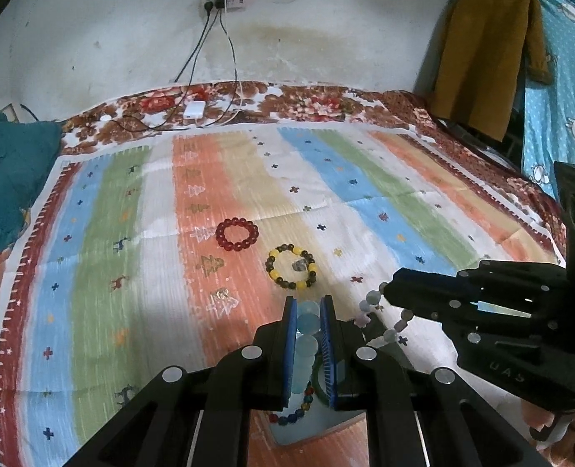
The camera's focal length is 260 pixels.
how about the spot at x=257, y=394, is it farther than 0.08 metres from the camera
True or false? False.
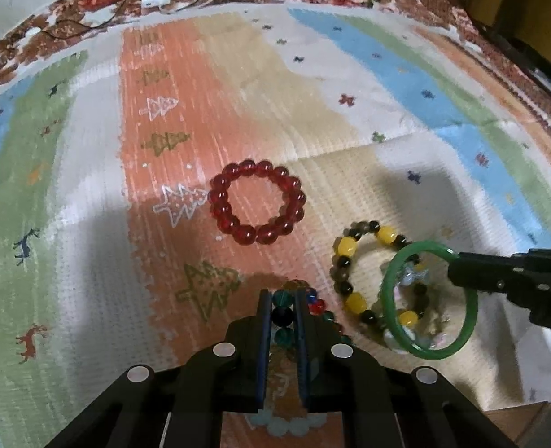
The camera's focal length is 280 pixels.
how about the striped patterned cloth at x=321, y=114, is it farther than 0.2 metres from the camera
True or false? True.
